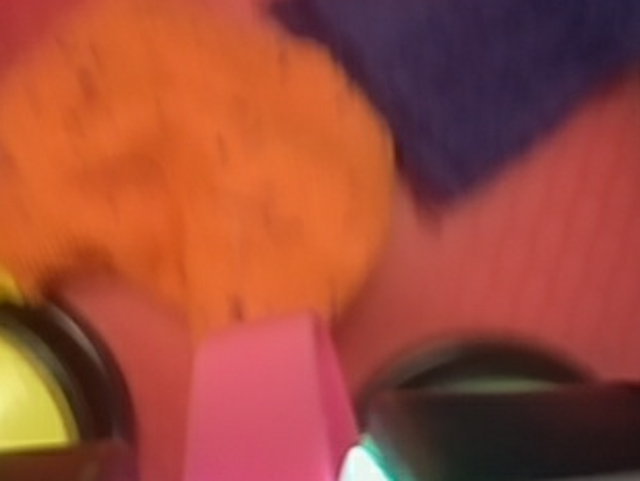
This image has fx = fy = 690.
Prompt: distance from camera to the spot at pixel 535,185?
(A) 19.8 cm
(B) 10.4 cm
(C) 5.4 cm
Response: A

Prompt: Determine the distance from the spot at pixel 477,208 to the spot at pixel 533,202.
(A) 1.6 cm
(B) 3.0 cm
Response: A

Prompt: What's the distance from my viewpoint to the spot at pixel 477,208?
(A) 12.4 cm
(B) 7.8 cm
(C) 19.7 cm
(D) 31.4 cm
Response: C

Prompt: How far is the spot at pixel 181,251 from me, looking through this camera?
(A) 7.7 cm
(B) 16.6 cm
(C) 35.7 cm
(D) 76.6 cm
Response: B

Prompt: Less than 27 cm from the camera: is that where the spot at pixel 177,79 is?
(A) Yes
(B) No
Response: A

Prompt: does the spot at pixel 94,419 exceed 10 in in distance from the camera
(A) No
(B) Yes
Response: A

